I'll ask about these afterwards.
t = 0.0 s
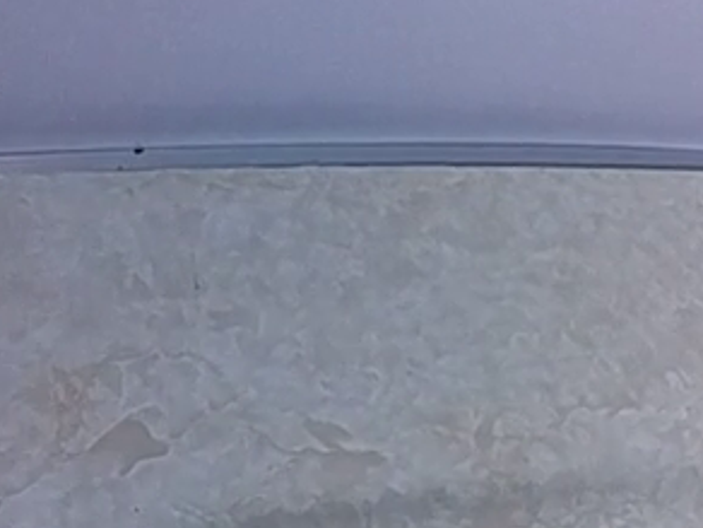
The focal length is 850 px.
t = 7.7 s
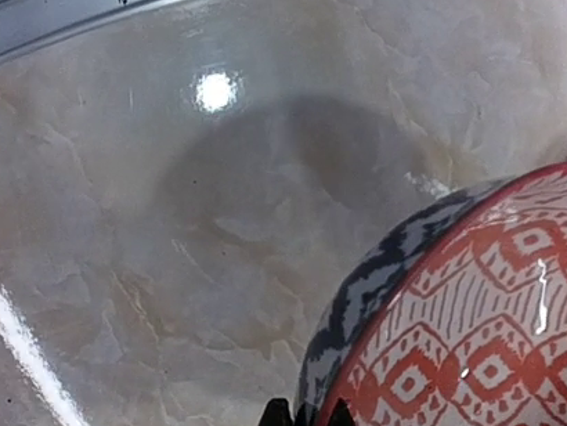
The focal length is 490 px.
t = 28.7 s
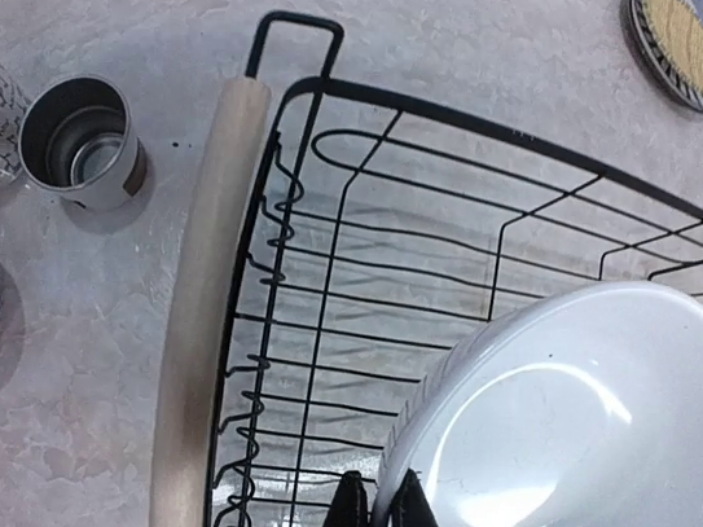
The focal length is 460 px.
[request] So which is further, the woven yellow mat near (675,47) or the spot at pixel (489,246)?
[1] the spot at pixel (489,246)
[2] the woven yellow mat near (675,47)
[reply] [2]
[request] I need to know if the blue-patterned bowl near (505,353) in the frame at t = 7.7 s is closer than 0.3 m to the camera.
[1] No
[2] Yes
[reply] [2]
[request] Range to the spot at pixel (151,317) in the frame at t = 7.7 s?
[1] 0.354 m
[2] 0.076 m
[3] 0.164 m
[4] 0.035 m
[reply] [3]
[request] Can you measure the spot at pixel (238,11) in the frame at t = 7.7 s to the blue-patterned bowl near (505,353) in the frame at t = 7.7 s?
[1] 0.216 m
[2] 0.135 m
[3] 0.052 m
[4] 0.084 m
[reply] [2]
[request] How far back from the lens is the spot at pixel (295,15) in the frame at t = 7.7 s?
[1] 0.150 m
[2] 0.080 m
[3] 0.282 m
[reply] [1]
